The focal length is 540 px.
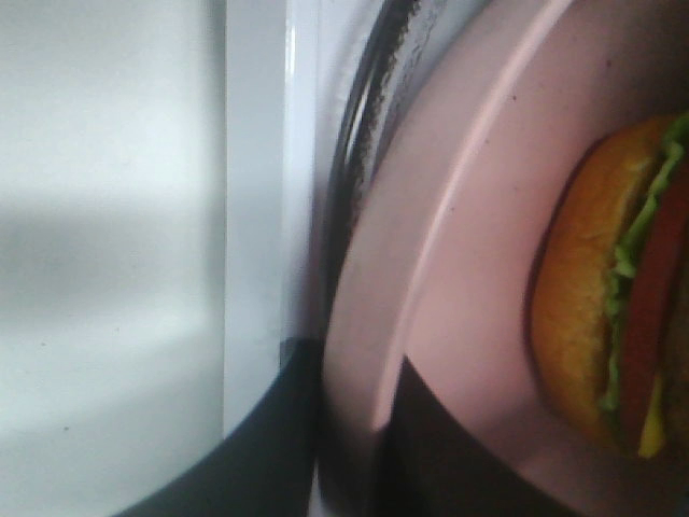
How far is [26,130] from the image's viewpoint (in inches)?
4.51

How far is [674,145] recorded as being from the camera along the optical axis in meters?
0.136

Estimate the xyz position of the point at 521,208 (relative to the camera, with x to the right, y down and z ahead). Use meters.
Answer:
(0.048, -0.008, 0.146)

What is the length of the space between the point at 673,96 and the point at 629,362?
7.9cm

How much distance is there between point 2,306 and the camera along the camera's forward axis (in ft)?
0.382

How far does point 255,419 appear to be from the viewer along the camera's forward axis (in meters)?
0.082

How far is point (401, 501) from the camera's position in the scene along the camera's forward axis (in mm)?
74

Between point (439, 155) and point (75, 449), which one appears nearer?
point (439, 155)

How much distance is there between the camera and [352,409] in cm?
8.8

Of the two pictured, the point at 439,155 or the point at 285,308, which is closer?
the point at 439,155

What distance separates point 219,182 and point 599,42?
0.336 feet

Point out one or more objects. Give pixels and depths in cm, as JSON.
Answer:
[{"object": "pink plate", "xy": [452, 270], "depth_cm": 13.6}, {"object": "burger", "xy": [614, 292], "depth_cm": 13.8}]

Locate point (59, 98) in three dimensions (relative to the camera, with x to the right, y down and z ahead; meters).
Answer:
(-0.062, -0.030, 0.117)

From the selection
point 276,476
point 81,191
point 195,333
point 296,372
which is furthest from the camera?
point 195,333

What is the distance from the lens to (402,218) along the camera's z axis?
8.4cm

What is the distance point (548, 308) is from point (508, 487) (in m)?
0.093

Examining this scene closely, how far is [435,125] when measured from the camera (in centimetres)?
8.6

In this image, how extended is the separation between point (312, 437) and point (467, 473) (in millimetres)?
30
